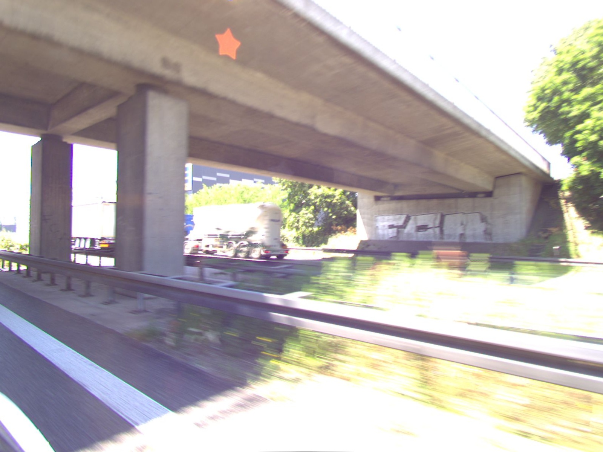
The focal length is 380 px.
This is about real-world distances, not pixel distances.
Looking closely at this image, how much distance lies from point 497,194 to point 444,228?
4.45 m

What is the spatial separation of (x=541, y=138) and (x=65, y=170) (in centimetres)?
3346

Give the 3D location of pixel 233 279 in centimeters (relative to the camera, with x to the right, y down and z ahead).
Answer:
(-221, 171, 1238)

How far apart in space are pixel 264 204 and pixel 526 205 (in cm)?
1838

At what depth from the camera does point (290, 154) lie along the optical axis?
68.0 feet

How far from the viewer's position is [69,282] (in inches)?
442

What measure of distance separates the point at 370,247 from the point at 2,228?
24.1 meters

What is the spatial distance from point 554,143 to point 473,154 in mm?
14877

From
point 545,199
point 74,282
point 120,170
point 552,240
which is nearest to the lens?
point 120,170

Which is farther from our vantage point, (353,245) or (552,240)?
(353,245)

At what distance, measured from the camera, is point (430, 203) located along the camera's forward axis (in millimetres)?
29599

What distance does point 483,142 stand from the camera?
17947mm

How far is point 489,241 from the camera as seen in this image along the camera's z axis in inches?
1046

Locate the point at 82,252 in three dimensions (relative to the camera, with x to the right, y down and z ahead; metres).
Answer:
(-8.54, 1.00, 14.84)

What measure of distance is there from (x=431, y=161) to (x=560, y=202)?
1567 cm

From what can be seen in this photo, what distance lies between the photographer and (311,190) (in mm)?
37283

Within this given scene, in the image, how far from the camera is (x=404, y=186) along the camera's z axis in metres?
31.4

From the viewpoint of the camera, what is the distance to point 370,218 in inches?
1308

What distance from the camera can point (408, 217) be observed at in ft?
101

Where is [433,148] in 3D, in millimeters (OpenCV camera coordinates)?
(6494, -3724, 18381)

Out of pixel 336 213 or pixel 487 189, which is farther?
pixel 336 213

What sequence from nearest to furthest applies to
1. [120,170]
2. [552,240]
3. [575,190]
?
[120,170]
[552,240]
[575,190]

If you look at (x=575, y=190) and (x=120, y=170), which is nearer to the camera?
(x=120, y=170)
